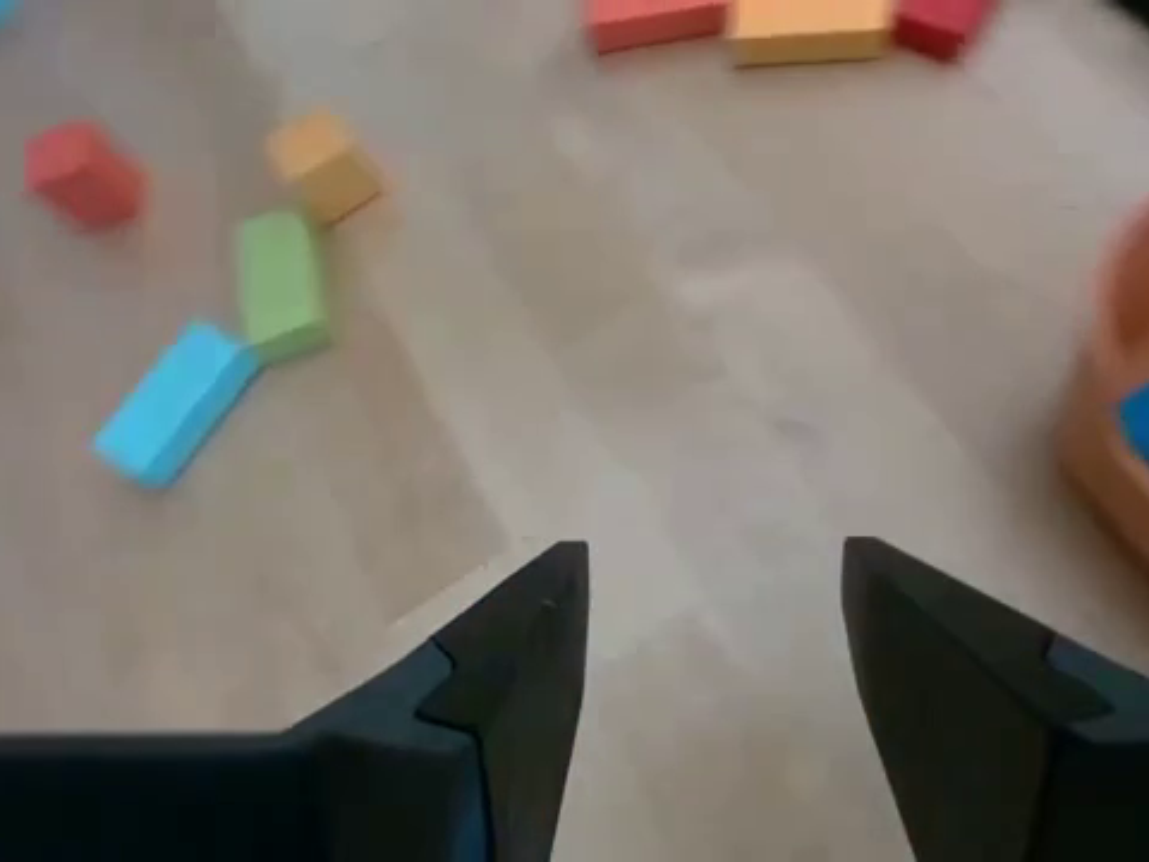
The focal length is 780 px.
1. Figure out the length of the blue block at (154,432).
61 mm
